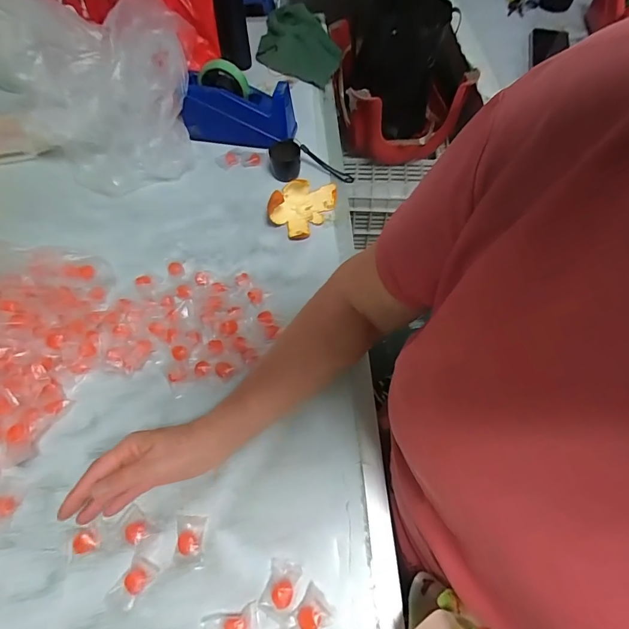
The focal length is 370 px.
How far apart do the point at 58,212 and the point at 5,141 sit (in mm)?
203

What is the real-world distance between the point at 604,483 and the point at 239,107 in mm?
700

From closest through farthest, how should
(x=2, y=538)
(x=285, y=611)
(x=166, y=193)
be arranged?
1. (x=285, y=611)
2. (x=2, y=538)
3. (x=166, y=193)

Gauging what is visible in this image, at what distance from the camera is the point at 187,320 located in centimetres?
52.3

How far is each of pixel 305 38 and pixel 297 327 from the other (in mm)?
768

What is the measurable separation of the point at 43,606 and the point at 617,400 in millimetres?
523

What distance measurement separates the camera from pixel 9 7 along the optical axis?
77.6 cm

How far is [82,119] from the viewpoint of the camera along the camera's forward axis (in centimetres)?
65.0

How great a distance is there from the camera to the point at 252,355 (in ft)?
1.605

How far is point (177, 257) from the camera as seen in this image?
591mm

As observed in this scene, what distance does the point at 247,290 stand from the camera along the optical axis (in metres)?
0.546

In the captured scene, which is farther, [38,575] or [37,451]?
[37,451]

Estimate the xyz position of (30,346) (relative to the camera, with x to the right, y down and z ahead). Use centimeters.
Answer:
(-36.4, 4.1, 48.2)

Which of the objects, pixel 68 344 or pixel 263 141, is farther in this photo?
pixel 263 141

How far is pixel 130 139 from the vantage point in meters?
0.643

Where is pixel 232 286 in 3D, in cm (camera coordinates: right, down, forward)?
(-12.1, -4.1, 55.1)

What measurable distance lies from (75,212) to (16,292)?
0.608 ft

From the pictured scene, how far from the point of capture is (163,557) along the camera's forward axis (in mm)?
390

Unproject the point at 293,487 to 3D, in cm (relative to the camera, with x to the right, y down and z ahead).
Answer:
(-2.4, 19.7, 42.6)

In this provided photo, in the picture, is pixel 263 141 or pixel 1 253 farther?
pixel 263 141

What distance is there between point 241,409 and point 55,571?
0.251 metres

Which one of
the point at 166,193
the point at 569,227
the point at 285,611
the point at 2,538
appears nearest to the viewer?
the point at 569,227

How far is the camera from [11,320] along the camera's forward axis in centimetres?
50.6
